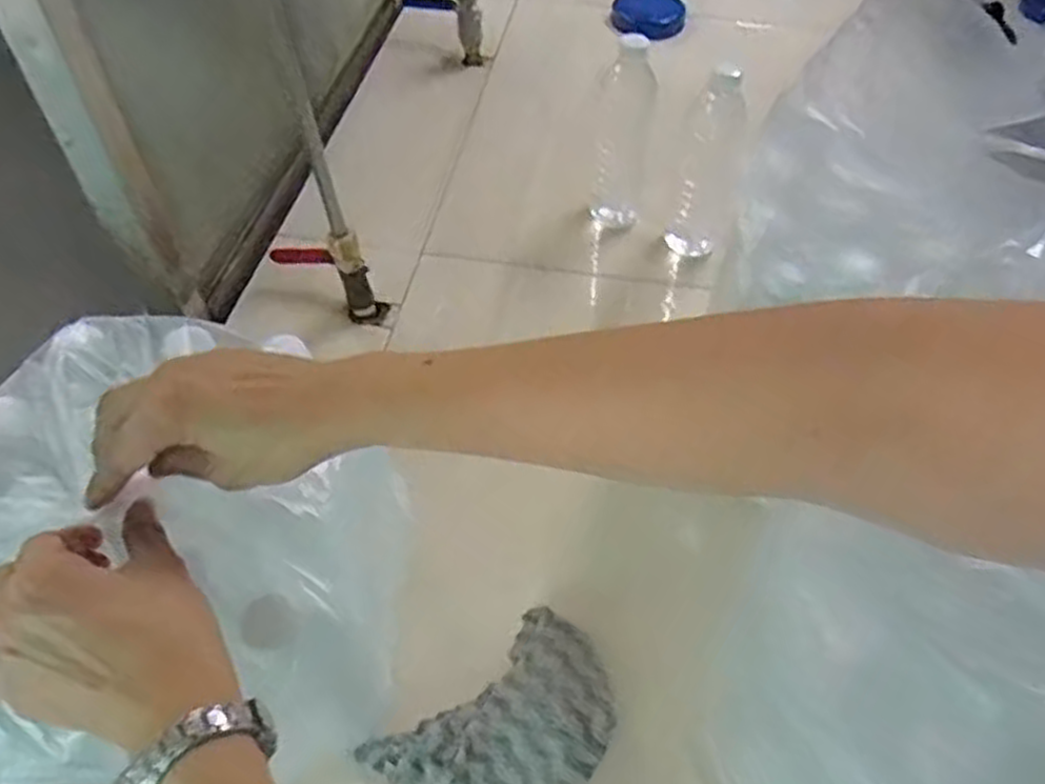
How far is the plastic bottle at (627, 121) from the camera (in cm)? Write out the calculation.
Endpoints: (634, 33), (606, 231)
Physical size ≈ 21.9 cm
Size in the image = √((634 − 606)² + (231 − 33)²) = 200 px
Focal length ≈ 810 px
Distance = focal length × physical size / size in the image = 810 × 21.9 / 200 = 88.7 cm
